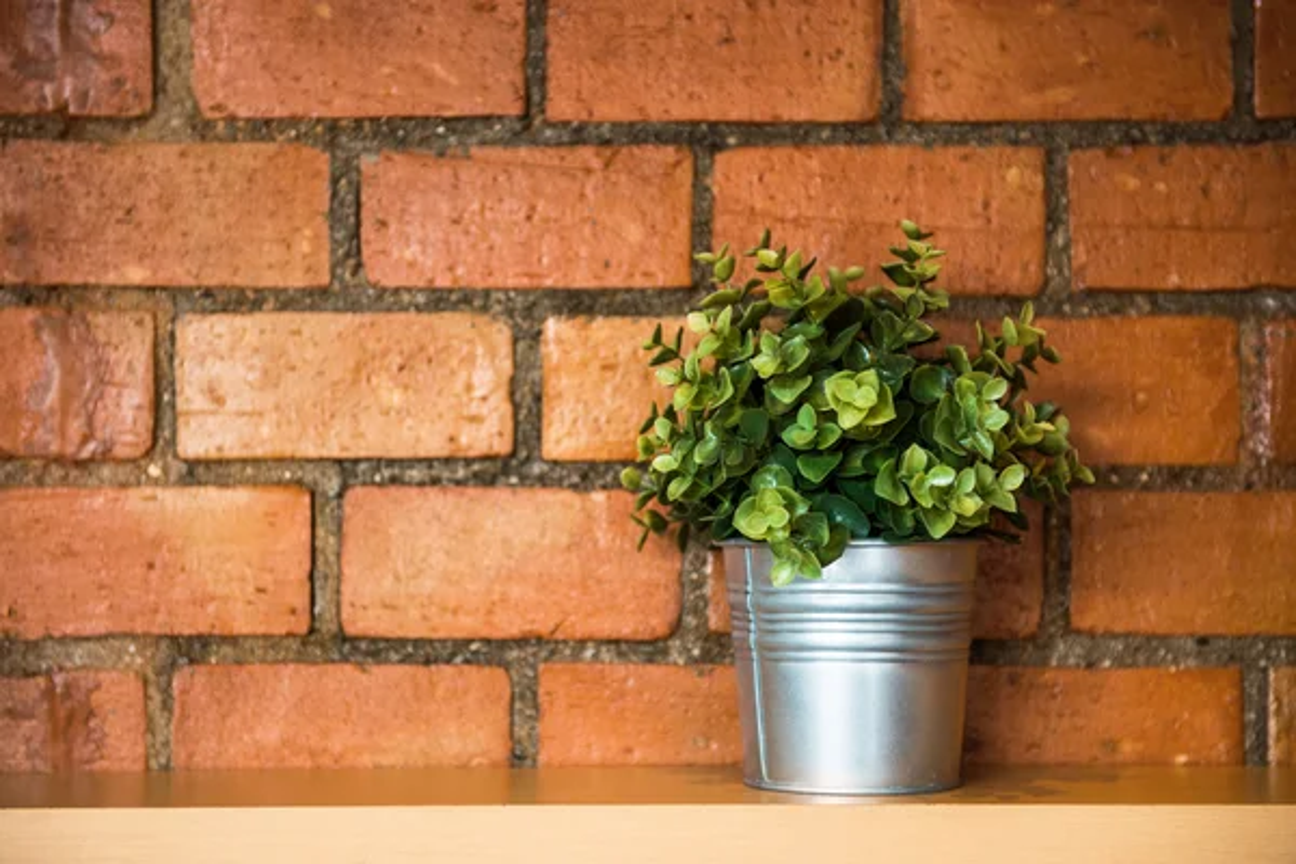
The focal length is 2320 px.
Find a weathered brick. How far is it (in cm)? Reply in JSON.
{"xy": [344, 387], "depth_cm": 122.3}
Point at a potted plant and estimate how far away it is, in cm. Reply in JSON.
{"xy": [847, 504], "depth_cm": 108.2}
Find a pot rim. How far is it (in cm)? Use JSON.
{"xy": [867, 543], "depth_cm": 107.6}
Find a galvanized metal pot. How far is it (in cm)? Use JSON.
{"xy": [854, 668], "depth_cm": 108.1}
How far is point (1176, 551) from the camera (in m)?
1.222
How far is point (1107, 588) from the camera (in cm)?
122.4
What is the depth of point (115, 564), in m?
1.216
